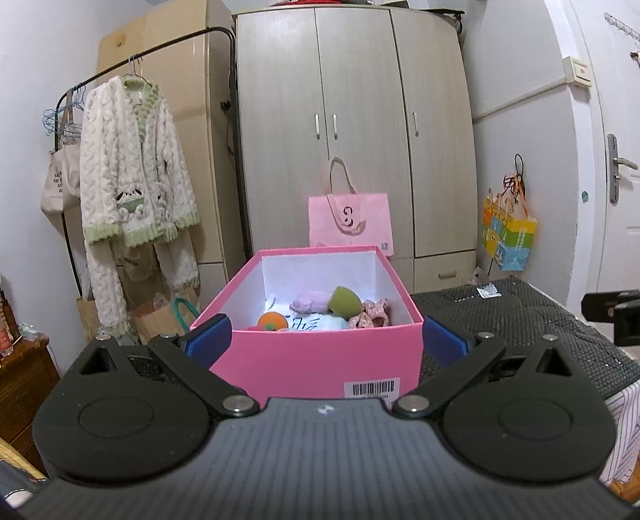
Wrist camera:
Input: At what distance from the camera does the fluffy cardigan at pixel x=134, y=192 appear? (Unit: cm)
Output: 87.7 cm
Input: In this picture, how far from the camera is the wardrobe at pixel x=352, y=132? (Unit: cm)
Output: 117.2 cm
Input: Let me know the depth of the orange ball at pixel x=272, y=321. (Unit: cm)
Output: 37.8 cm
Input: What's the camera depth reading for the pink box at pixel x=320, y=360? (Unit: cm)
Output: 23.5 cm
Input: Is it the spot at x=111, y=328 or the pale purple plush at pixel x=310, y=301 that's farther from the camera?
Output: the spot at x=111, y=328
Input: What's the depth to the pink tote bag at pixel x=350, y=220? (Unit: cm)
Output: 113.9 cm
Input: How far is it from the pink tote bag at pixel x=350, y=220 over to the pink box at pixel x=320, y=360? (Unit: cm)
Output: 93.1 cm
